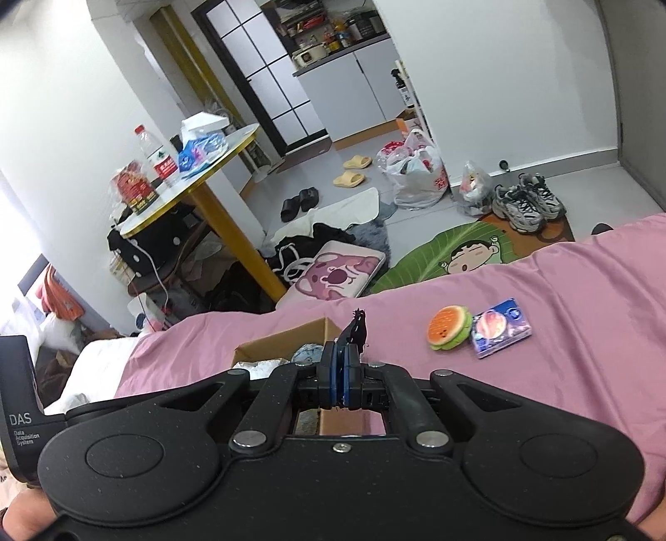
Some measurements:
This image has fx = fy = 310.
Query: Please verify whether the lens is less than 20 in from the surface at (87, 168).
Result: No
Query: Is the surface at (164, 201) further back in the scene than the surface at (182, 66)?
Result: No
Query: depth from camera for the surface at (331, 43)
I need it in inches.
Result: 73.9 in, roughly.
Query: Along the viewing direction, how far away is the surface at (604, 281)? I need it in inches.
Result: 10.7 in.
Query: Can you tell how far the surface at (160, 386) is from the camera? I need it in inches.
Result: About 20.7 in.
